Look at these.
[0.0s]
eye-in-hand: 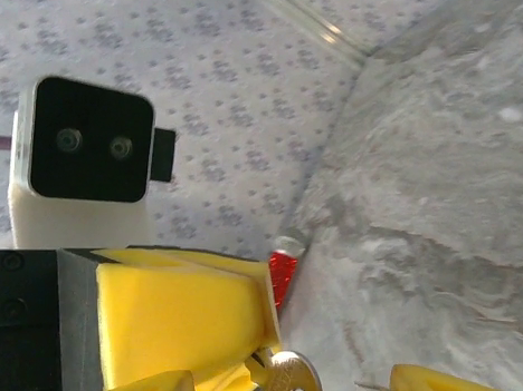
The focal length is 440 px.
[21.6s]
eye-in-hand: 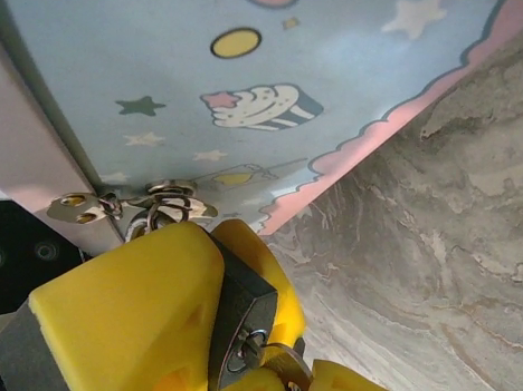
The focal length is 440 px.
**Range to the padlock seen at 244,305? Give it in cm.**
8.8

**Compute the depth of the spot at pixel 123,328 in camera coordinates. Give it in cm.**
8.2

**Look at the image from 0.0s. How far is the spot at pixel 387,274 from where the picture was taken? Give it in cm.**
43.7

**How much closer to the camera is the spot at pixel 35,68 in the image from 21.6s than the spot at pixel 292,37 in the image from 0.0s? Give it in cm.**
81.4

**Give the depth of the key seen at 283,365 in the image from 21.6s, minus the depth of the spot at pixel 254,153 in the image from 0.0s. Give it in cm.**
-74.4

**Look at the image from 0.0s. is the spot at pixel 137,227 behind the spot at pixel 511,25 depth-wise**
no

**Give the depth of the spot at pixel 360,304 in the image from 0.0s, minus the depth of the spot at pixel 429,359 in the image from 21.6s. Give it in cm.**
30.9

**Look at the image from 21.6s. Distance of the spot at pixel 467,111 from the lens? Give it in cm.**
10.0

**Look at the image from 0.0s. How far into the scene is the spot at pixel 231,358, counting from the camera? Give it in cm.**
9.1

